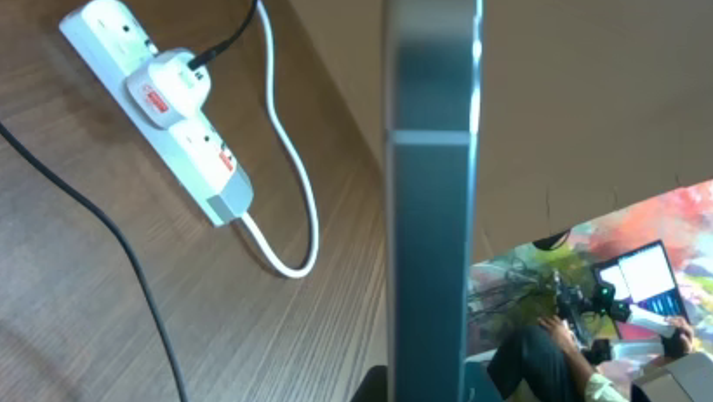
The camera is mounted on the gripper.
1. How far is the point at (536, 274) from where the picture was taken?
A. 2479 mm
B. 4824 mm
A. 2479 mm
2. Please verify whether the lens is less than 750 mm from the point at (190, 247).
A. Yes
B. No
A. Yes
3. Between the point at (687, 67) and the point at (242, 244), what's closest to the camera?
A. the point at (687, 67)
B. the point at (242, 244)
B. the point at (242, 244)
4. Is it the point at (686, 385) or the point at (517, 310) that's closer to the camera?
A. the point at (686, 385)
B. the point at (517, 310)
A. the point at (686, 385)
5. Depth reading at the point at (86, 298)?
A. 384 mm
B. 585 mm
A. 384 mm
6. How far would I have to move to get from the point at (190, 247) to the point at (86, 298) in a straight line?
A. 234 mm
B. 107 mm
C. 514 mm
B. 107 mm
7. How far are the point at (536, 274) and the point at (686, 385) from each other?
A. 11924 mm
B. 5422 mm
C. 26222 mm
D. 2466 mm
D. 2466 mm
